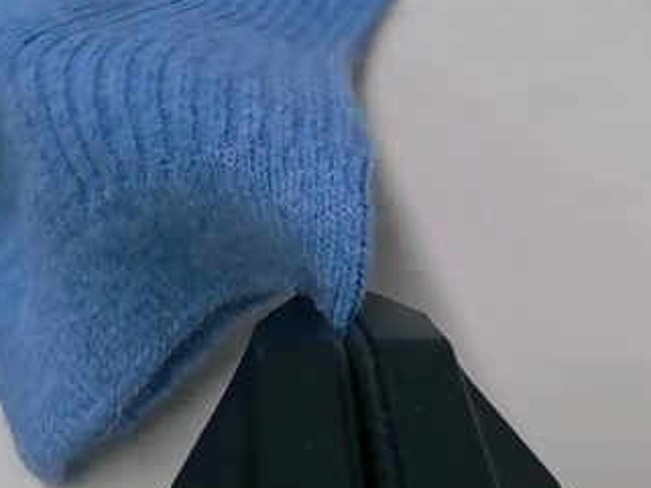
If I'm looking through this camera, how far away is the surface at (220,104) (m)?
0.109 m
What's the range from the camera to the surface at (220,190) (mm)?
104 mm
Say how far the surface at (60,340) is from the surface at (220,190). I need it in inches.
1.2 in
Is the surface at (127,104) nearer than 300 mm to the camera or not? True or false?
True
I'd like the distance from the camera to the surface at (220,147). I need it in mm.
104 mm
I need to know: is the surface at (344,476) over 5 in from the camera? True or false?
False
